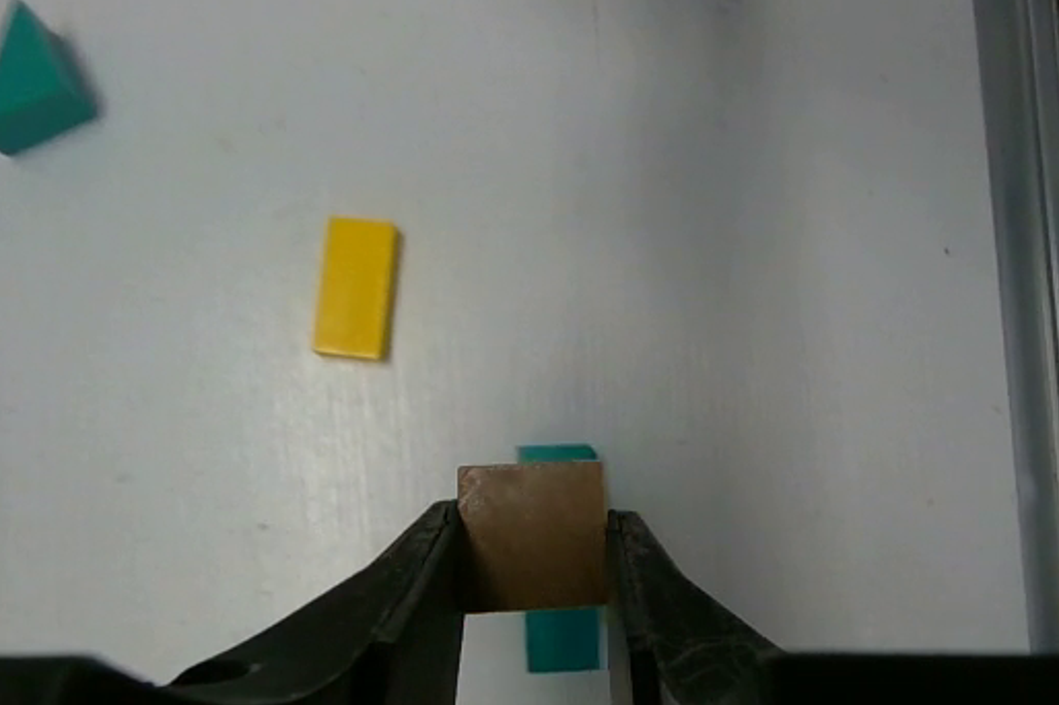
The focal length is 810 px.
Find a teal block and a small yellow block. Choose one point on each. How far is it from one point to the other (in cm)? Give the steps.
Teal block: at (36, 97), depth ≈ 27.2 cm
Small yellow block: at (357, 295), depth ≈ 29.0 cm
Gap across the image ≈ 12.4 cm
Depth gap = 29.0 − 27.2 = 1.8 cm
Distance = √(gap across the image² + depth gap²) = √(12.4² + 1.8²) = 12.5 cm
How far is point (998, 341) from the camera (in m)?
0.321
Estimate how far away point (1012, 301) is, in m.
0.323
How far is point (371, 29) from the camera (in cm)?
30.6
